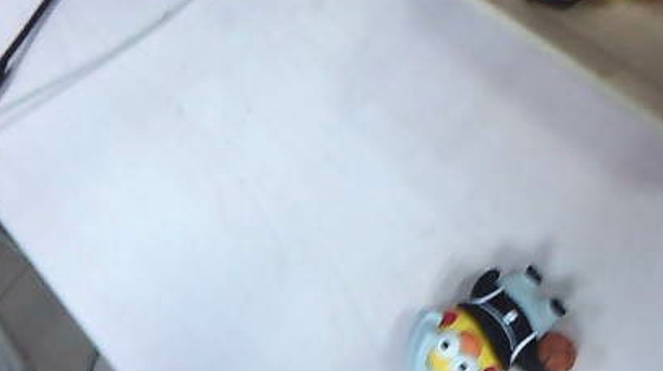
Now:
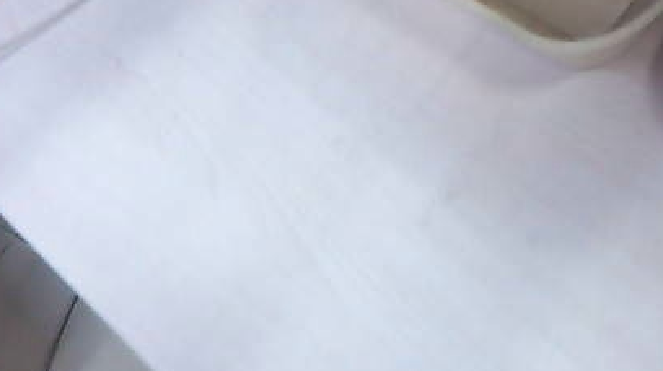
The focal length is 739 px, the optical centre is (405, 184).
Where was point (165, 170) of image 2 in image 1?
[227, 246]
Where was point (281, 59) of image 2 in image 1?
[363, 124]
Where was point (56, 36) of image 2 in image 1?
[111, 75]
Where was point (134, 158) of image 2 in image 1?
[192, 228]
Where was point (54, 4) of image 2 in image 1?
[111, 36]
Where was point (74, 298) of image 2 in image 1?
hidden
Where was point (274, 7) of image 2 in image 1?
[357, 59]
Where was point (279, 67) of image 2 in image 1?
[361, 133]
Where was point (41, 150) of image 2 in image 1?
[91, 208]
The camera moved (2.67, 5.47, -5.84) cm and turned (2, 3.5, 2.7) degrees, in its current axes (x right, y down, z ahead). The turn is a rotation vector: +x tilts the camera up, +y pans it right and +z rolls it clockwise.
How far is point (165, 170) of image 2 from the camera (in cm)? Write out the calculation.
In image 1: (227, 246)
Lens distortion: small
With the camera's turn undone = (227, 246) rotated by (-2, -3.5, -2.7) degrees = (182, 283)
Parallax in y = 283 - 170 = 113 px
Pixels from centre = 283 - 184 = 99 px
Depth = (focal length · move down - pixels from centre · move ahead) / parallax = (739 · 5.47 - 99 · (-5.84)) / 113 = (4042.33 - (-578.16)) / 113 = 4620.49 / 113 = 40.9 cm
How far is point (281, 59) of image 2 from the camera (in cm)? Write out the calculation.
In image 1: (363, 124)
Lens distortion: small
With the camera's turn undone = (363, 124) rotated by (-2, -3.5, -2.7) degrees = (315, 153)
Parallax in y = 153 - 59 = 94 px
Pixels from centre = 153 - 184 = -31 px
Depth = (focal length · move down - pixels from centre · move ahead) / parallax = (739 · 5.47 - (-31) · (-5.84)) / 94 = (4042.33 - 181.04) / 94 = 3861.29 / 94 = 41.1 cm
